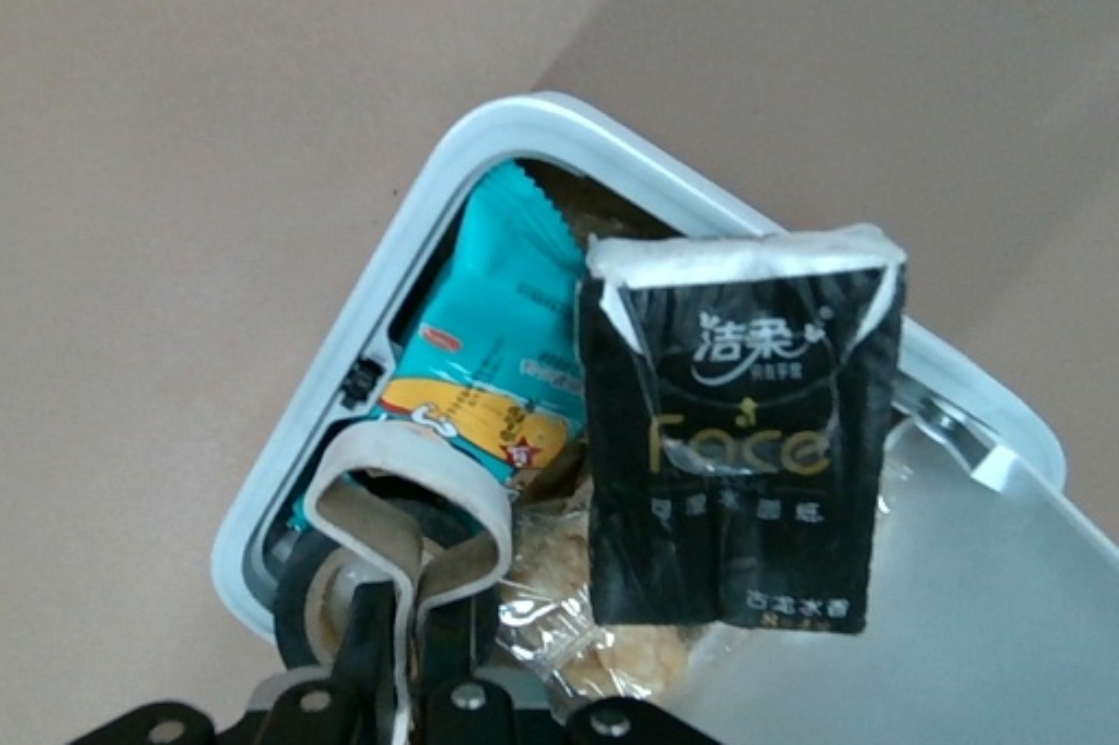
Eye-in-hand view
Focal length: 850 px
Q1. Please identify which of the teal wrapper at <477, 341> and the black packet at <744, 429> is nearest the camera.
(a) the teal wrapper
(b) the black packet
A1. b

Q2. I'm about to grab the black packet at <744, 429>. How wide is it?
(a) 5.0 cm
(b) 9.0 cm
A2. a

